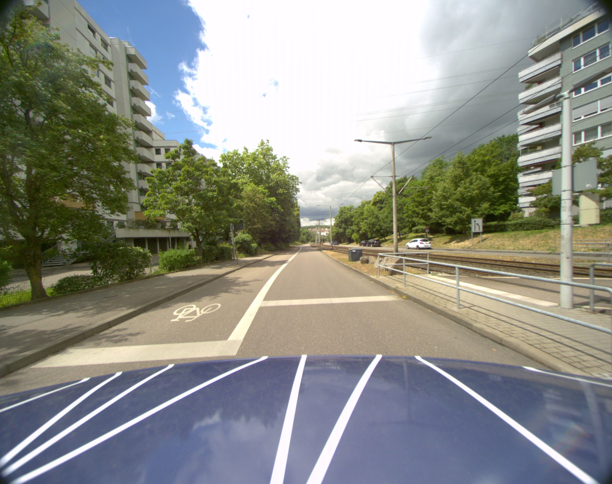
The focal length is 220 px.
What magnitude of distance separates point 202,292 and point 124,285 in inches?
139

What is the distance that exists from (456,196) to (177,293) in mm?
31768

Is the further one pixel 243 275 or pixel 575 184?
pixel 243 275

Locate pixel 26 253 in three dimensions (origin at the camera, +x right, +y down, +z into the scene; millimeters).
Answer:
(-7985, 319, 6249)

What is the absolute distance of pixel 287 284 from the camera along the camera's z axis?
8772 mm

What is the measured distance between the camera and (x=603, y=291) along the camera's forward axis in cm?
575

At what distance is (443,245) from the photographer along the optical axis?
30.3 metres

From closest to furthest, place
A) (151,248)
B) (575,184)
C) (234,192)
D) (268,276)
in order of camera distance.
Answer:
(575,184) < (268,276) < (234,192) < (151,248)

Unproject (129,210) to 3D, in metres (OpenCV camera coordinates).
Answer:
(-6.51, -1.15, 8.10)

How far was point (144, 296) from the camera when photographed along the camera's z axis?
22.8ft

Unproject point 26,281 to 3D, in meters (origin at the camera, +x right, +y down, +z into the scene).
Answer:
(-7.91, 1.13, 6.20)

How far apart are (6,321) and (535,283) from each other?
1396 cm

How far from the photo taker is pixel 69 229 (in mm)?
8100

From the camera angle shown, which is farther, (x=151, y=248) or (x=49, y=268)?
(x=151, y=248)

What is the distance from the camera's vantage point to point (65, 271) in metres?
16.6

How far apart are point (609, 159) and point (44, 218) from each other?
3833 centimetres

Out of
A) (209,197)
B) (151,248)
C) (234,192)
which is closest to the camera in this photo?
(209,197)

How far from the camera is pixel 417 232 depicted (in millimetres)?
52024

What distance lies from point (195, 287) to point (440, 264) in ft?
42.2

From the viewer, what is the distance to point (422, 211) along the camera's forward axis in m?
35.1

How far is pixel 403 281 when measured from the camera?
806 cm

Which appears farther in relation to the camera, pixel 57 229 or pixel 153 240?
pixel 153 240

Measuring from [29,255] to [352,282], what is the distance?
33.2 feet
